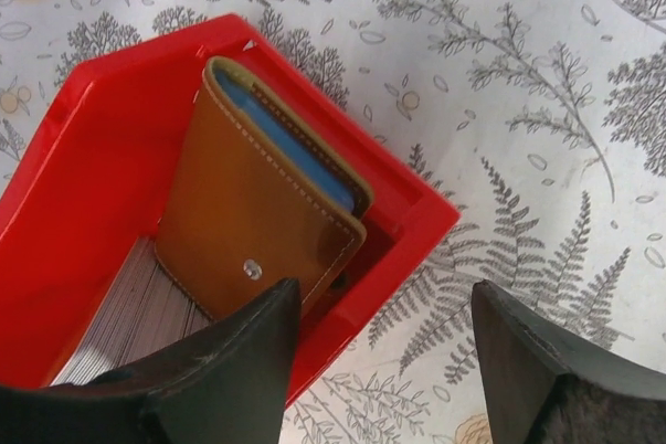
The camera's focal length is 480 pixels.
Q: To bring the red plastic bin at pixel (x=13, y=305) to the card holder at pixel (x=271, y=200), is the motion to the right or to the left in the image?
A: right
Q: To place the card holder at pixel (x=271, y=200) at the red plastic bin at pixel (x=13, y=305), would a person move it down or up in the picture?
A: down
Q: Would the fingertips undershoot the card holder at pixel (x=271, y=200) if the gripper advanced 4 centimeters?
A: No.
